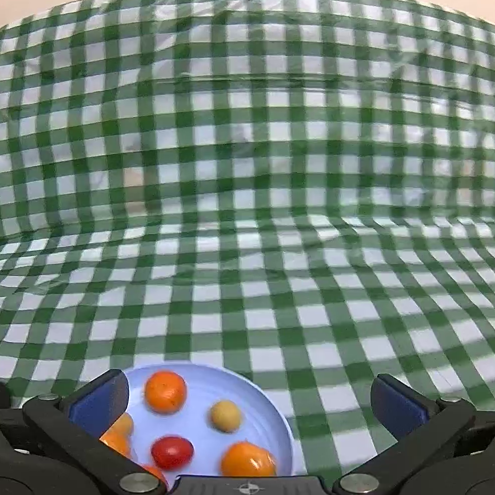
**Width of the small yellowish fruit at pixel <226, 417> please. Round it.**
Approx. 0.03 m

**Estimate the camera's range to the small yellowish fruit at pixel <226, 417>. Round it.**
Approx. 0.30 m

**I'd like the distance from the camera to the red tomato-like fruit at pixel <172, 452>. Round it.**
Approx. 0.26 m

**What distance separates the red tomato-like fruit at pixel <172, 452> from the small yellowish fruit at pixel <226, 417>? Round it.**
Approx. 0.06 m

